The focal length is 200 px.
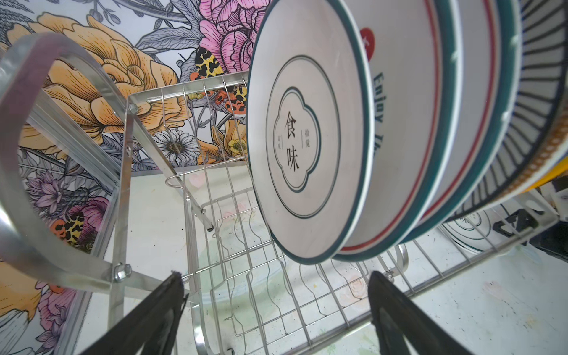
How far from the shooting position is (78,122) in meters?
0.444

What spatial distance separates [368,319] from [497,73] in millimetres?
122

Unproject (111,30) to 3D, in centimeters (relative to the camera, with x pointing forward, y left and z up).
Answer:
(32.5, 26.8, 21.4)

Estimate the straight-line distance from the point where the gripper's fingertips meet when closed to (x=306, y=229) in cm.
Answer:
5.7

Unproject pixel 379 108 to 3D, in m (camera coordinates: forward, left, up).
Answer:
(0.106, -0.054, 0.031)

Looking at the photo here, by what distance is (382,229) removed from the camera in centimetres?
9.9

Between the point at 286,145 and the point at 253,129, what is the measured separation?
7.0 cm

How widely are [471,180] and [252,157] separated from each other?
19.0 centimetres

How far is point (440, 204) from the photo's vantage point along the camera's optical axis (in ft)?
0.311

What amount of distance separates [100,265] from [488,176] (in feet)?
0.711

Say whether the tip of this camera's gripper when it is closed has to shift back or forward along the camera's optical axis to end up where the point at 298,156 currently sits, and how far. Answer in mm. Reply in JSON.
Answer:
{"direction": "forward", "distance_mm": 62}

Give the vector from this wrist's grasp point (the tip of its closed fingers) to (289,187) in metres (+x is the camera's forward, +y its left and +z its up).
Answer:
(0.082, -0.011, 0.038)

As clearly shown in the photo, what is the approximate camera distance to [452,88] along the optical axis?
0.064m

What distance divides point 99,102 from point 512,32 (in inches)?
22.60

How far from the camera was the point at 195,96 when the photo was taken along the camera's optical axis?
16.99 inches

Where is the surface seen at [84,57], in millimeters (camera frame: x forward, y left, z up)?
(158, 152, 84)

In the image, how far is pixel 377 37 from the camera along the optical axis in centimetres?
9.9

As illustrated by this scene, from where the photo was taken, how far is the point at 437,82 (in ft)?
0.226

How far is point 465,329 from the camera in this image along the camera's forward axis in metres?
0.376

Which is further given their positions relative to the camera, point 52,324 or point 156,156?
point 52,324

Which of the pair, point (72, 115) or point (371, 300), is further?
point (72, 115)

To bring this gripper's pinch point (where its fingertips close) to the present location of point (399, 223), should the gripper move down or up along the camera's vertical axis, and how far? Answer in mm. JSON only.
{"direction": "up", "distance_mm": 29}

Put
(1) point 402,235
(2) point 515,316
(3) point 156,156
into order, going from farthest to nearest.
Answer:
(2) point 515,316, (3) point 156,156, (1) point 402,235

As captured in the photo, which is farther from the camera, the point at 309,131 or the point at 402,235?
the point at 309,131

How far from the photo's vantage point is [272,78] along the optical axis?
182mm

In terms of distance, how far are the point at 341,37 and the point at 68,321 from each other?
25.69 inches

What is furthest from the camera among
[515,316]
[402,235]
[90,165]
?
[90,165]
